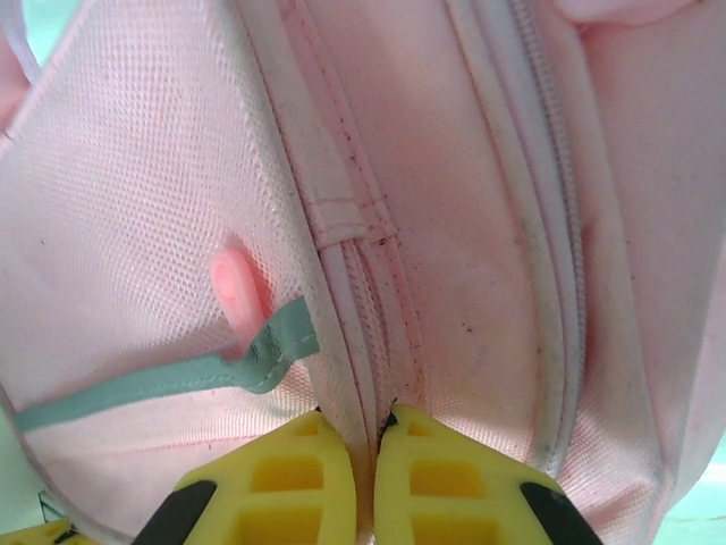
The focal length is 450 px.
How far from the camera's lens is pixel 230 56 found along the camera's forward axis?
0.248ft

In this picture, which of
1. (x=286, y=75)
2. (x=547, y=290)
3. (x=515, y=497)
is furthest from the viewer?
(x=547, y=290)

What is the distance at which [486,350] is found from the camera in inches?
4.28

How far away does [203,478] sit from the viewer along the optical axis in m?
0.064

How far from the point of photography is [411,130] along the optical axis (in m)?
0.102

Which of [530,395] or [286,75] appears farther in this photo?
[530,395]

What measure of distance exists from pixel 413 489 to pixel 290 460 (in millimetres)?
20

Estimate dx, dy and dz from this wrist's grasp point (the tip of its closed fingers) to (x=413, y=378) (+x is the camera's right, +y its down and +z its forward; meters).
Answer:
(0.011, -0.009, 0.009)

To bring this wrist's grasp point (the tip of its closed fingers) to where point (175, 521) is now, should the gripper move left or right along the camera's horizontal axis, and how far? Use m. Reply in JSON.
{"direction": "left", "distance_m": 0.024}

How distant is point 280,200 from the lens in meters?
0.077

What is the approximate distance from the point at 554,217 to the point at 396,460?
65mm

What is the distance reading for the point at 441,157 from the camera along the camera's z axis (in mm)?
103

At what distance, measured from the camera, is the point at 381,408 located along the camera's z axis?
83 mm

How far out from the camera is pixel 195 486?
2.43 inches

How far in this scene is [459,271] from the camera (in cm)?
10.6

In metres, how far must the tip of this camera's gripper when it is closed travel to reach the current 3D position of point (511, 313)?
0.044

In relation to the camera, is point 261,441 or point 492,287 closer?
point 261,441

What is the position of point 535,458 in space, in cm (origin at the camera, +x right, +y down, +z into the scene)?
(4.4, 4.7, 11.2)

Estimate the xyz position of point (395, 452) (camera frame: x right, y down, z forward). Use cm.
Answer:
(0.6, 2.9, 7.1)

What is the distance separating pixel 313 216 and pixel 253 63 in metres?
0.028

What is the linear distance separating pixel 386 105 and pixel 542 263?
0.166ft

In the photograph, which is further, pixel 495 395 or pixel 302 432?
pixel 495 395

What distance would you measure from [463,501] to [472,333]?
5.4cm

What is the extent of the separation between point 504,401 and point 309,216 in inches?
2.74

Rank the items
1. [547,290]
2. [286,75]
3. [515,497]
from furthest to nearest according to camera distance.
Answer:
[547,290], [286,75], [515,497]

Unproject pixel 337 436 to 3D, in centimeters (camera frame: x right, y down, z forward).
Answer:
(-0.4, 2.8, 7.7)
